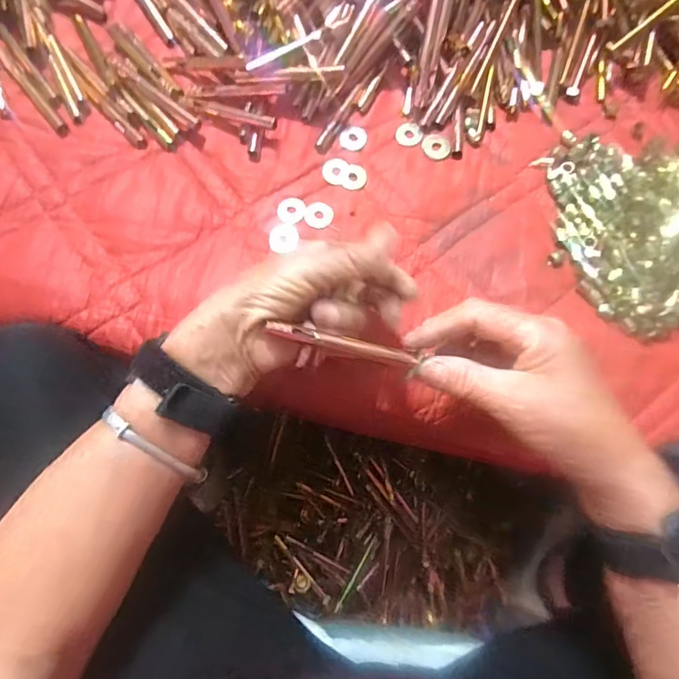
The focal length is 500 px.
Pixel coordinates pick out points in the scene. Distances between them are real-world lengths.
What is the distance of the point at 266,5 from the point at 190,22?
68mm

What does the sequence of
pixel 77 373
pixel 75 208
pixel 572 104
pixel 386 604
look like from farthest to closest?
pixel 386 604
pixel 572 104
pixel 75 208
pixel 77 373

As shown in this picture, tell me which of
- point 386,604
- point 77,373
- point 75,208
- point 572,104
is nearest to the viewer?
point 77,373

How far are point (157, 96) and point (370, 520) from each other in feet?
1.715

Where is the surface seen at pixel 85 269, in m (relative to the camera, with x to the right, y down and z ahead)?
(-0.194, -0.053, 0.379)

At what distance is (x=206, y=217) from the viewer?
1.298 ft

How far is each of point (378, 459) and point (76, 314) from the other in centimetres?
40.6

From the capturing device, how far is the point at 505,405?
26.9 centimetres

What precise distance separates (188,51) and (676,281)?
1.426 feet

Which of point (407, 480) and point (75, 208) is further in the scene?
point (407, 480)

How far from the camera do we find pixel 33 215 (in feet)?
1.275

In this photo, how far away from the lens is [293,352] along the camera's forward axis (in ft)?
1.011

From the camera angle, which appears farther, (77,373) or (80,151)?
(80,151)

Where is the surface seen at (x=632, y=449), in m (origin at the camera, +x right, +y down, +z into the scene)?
(0.152, 0.057, 0.259)

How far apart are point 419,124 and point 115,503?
361 mm

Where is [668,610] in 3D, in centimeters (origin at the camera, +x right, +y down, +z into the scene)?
(16.6, 13.7, 25.1)

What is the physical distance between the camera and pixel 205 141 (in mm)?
411

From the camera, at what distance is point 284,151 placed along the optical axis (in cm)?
41.1

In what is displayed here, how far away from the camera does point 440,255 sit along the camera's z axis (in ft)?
1.303

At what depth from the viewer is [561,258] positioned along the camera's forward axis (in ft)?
1.281

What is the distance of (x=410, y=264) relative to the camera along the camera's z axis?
394 mm

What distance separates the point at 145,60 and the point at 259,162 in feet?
0.431
